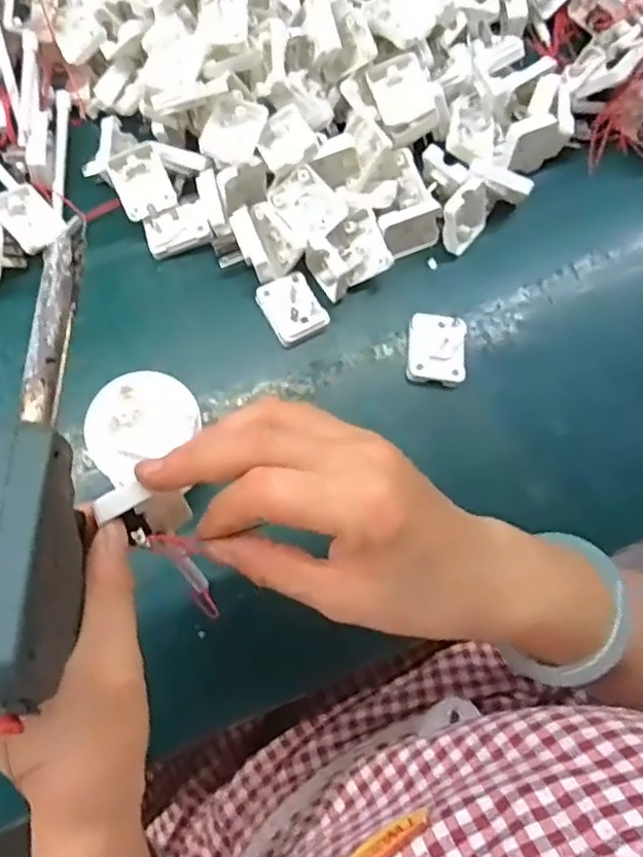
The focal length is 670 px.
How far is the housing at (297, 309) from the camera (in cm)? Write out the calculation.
Opposite edges: (274, 280), (308, 339)
Real span ≈ 4.9 cm
Span in pixels = √((308 - 274)² + (339 - 280)²) = 68 px
Distance from the camera = focal length · real span / span in pixels = 670 · 4.9 / 68 = 48.3 cm
